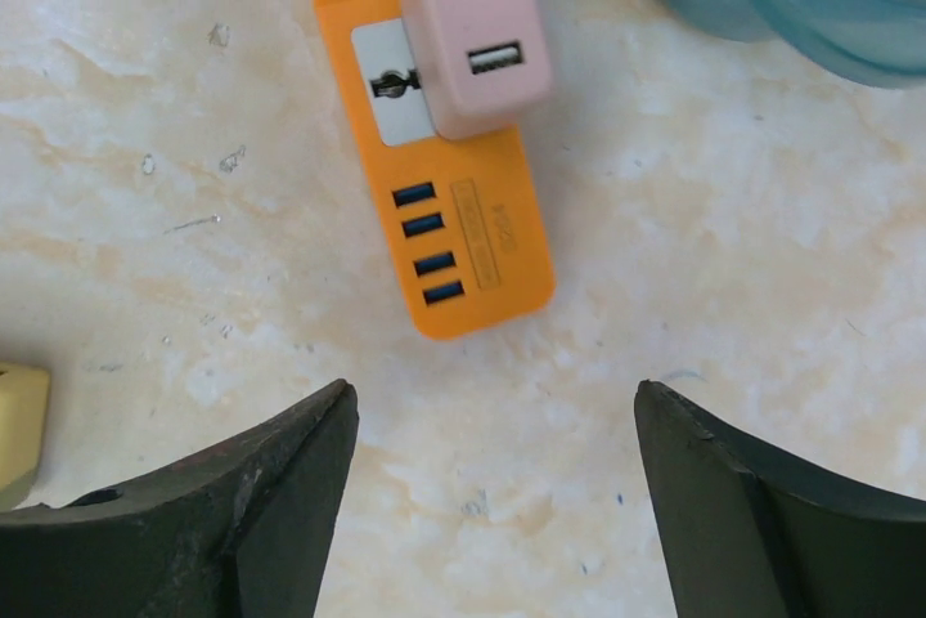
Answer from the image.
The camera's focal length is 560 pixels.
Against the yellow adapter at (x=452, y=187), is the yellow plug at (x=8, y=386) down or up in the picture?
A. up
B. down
B. down

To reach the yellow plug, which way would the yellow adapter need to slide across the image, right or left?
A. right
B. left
B. left

